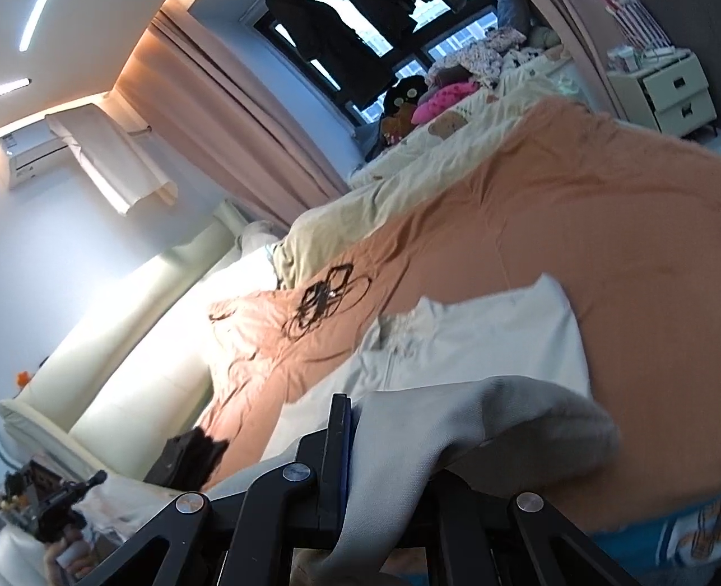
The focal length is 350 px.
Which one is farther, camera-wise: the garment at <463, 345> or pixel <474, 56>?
pixel <474, 56>
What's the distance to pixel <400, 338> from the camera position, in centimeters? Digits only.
68.1
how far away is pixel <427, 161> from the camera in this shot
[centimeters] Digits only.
130.7
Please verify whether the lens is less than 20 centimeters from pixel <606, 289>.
no
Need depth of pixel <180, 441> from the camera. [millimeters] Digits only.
841
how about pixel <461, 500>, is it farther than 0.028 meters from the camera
yes
